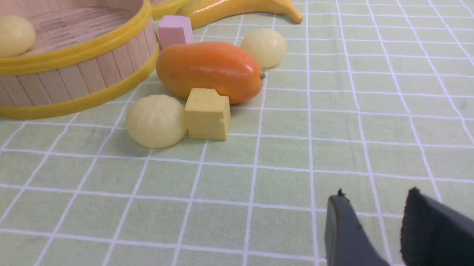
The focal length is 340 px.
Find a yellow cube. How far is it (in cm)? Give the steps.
Position in the image: (208, 106)
Edge pixels: (205, 139), (209, 89)
Span in pixels = sqrt((209 - 205)^2 + (139 - 89)^2) = 50 px
Physical span ≈ 4.5 cm
Depth = focal length * physical span / span in pixels = 340 * 4.5 / 50 = 30.6 cm
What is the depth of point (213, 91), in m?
0.303
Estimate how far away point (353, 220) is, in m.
0.094
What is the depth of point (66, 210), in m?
0.262
